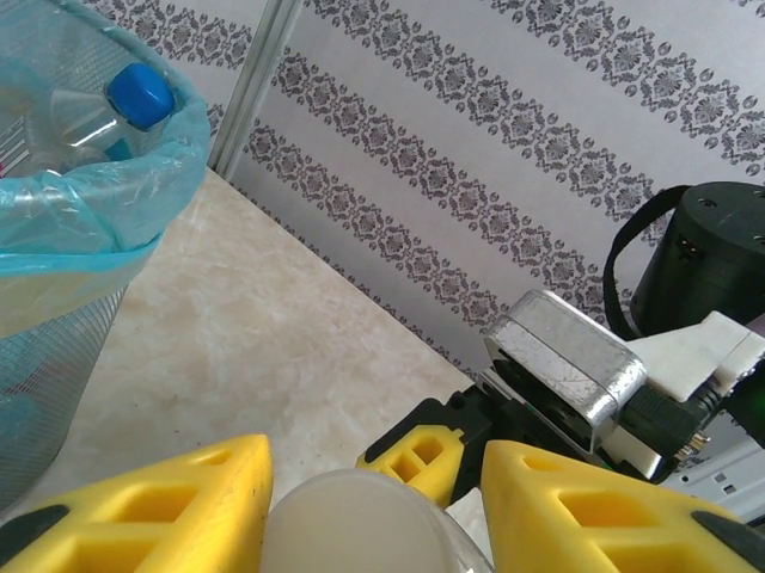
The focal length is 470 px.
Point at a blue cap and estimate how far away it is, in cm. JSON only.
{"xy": [139, 94], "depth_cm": 25.4}
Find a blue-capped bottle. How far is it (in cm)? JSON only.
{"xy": [73, 130], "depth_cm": 27.1}
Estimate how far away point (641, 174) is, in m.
0.627
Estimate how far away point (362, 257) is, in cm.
83.4
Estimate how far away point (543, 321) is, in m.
0.141
